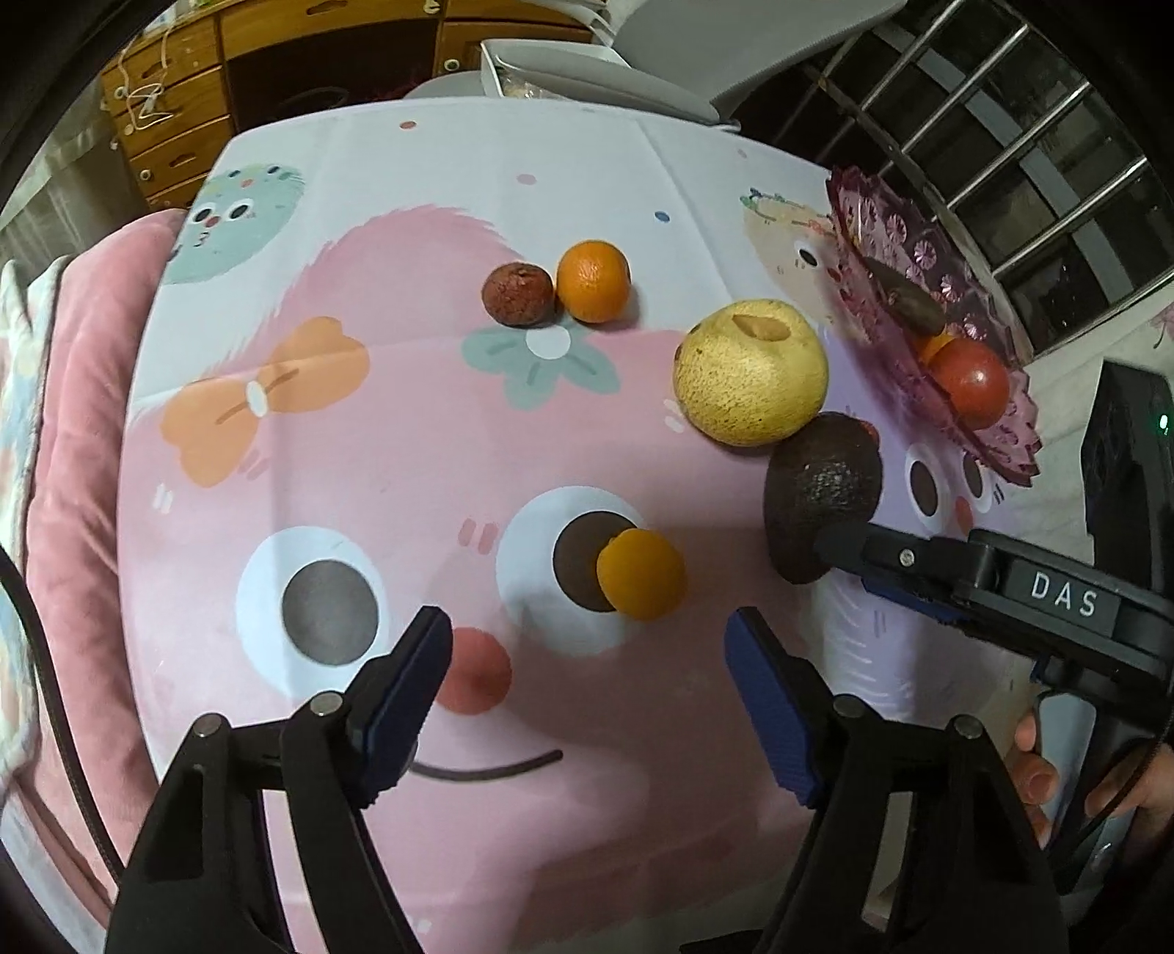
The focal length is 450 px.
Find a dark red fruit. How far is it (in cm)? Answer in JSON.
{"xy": [517, 293], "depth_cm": 18.1}
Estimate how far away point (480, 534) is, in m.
0.174
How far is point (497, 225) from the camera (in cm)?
21.5
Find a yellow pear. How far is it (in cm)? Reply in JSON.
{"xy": [748, 382], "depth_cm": 16.1}
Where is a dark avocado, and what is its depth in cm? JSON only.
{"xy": [821, 483], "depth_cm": 16.9}
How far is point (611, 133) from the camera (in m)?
0.269
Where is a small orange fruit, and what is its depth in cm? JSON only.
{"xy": [640, 577], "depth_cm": 15.9}
